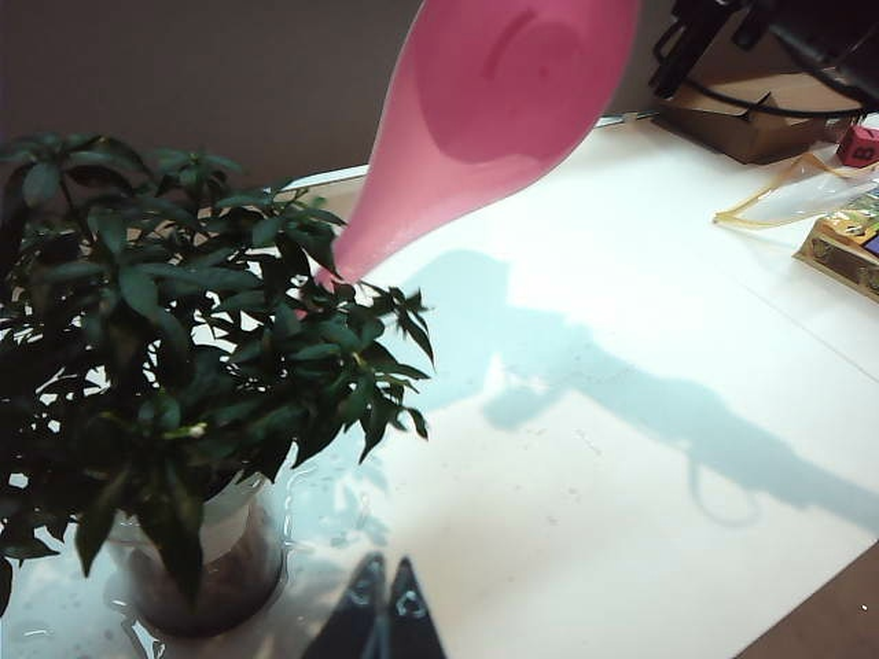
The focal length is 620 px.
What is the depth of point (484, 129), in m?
0.377
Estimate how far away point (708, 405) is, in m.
0.614
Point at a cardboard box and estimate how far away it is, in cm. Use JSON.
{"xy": [756, 124], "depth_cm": 97.3}
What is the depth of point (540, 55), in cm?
35.8
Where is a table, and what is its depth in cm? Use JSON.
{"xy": [618, 522], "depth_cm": 51.0}
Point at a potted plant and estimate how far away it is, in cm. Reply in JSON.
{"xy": [180, 345], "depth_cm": 20.5}
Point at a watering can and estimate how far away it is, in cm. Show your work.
Position in the image: (495, 96)
Edge pixels: (384, 106), (551, 168)
Size in pixels = √((551 - 384)² + (168 - 106)²) = 178 px
Actual size ≈ 10.9 cm
Distance from the camera = focal length × actual size / size in pixels = 620 × 10.9 / 178 = 38.0 cm
